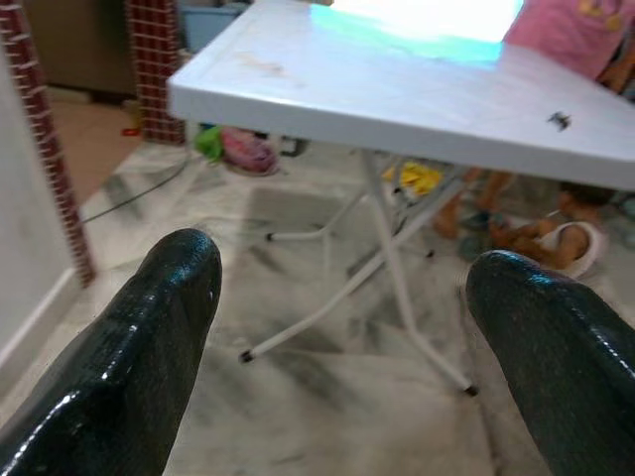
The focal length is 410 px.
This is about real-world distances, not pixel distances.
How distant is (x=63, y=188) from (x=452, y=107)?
0.86m

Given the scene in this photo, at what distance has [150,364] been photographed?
64mm

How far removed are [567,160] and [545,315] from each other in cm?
49.9

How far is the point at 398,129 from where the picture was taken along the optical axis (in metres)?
0.47

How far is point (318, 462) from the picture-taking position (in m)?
0.83

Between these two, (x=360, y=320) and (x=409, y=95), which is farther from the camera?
(x=360, y=320)

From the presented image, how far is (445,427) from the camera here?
0.93 m

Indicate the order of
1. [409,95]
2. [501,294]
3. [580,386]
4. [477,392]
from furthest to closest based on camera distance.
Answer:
[477,392] → [409,95] → [501,294] → [580,386]

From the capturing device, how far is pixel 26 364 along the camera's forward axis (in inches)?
34.39

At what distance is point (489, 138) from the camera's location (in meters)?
0.48

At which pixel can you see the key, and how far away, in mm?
(560,121), 578 mm

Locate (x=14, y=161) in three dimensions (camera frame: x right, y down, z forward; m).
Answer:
(-0.624, -0.164, 0.807)

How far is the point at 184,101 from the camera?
0.46 m

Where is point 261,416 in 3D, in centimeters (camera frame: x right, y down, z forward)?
(-13.3, 38.6, 88.6)

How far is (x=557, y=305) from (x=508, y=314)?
0.01 metres

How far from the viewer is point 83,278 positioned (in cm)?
105.2

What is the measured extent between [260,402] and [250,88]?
0.70 meters

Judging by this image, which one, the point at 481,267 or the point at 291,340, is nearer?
the point at 481,267
